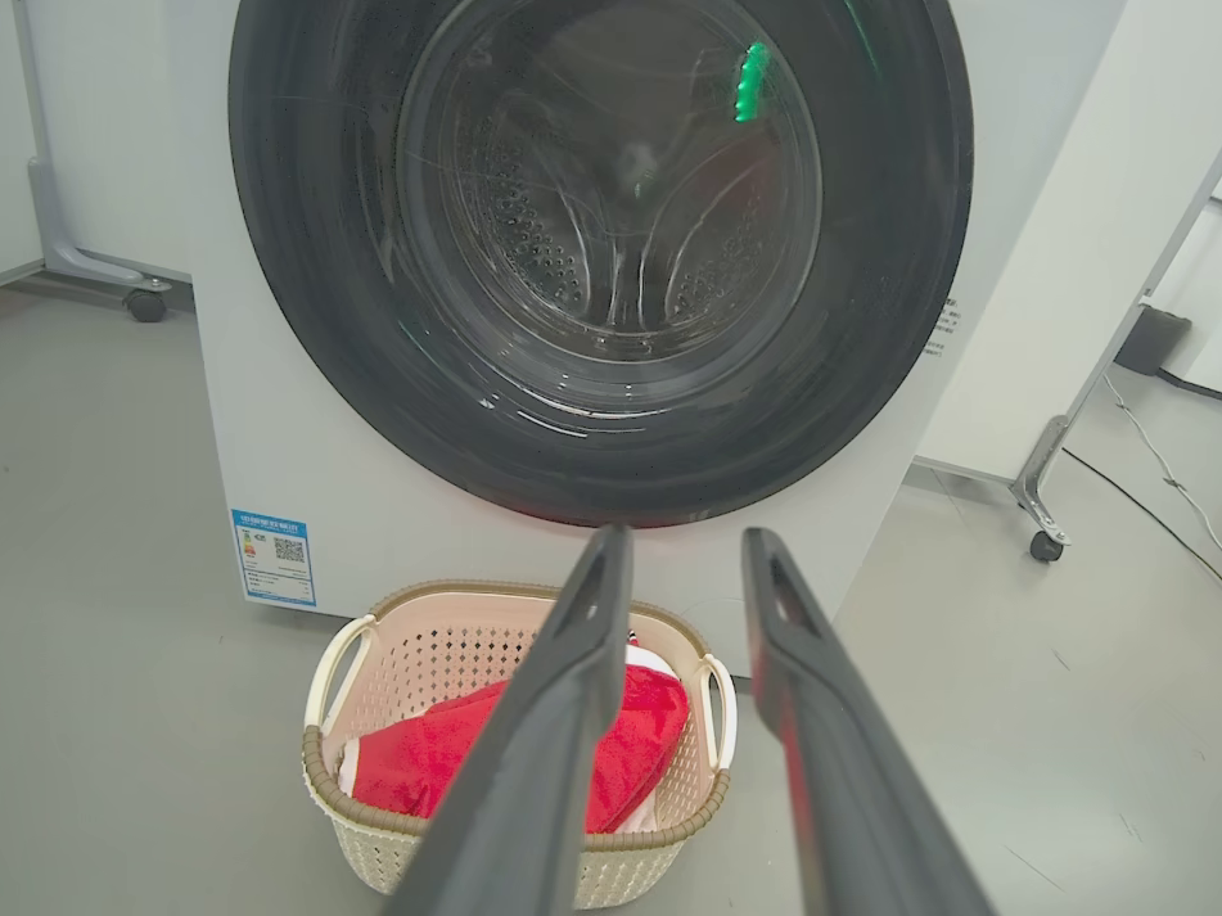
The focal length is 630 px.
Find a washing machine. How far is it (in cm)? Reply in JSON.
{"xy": [603, 230], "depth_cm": 47.2}
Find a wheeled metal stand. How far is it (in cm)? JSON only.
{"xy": [66, 258], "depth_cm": 98.9}
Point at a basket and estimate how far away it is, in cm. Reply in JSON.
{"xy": [443, 635], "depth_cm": 53.5}
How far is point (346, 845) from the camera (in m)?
0.392
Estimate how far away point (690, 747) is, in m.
0.510
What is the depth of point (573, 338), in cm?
50.6
